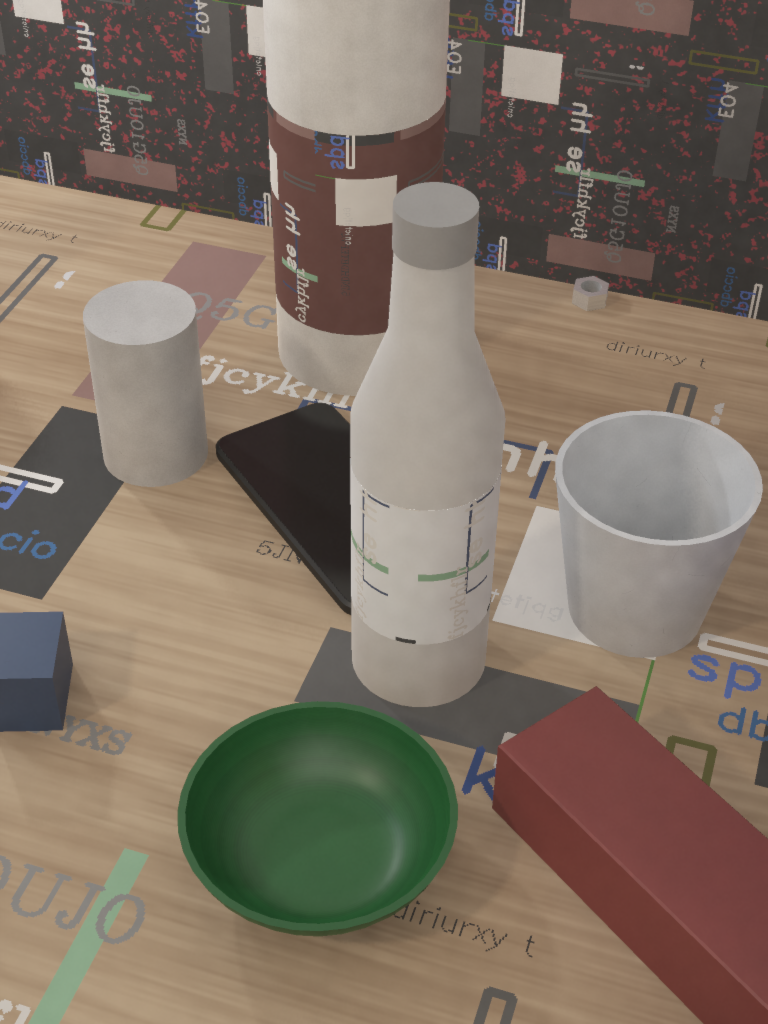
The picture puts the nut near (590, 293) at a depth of 87.9 cm.
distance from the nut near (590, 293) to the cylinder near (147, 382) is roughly 28.7 cm
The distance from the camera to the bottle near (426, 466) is 56.9 cm.
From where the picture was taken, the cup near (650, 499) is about 70.5 cm away.
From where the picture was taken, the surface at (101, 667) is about 67.6 cm away.
